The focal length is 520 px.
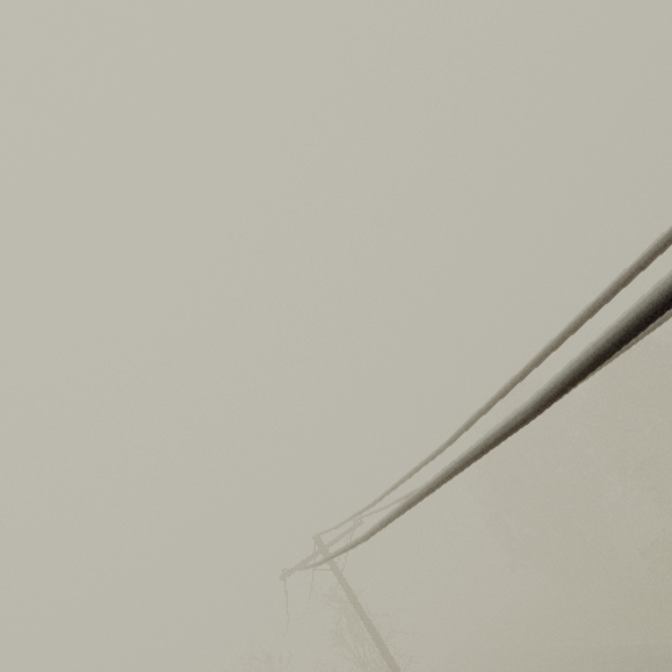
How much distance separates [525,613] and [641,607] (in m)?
19.0

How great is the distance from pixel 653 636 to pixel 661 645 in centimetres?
209

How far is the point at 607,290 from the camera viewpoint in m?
2.98

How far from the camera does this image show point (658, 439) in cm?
3345

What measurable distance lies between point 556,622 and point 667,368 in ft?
69.5

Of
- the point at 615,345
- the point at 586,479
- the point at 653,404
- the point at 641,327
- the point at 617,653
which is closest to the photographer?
the point at 641,327

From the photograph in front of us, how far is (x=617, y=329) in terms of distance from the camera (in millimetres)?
1487

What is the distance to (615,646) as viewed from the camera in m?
27.0

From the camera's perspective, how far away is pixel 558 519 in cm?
3382

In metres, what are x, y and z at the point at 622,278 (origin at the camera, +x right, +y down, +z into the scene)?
(1.69, -0.33, 2.84)

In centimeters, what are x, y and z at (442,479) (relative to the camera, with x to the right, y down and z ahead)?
(67, 88, 309)

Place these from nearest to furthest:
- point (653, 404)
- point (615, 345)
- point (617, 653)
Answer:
point (615, 345) < point (617, 653) < point (653, 404)

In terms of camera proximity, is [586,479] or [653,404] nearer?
[653,404]

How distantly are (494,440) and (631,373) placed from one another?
33338 millimetres

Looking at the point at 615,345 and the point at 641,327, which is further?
the point at 615,345

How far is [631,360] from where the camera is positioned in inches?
1184

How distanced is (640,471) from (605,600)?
10803 millimetres
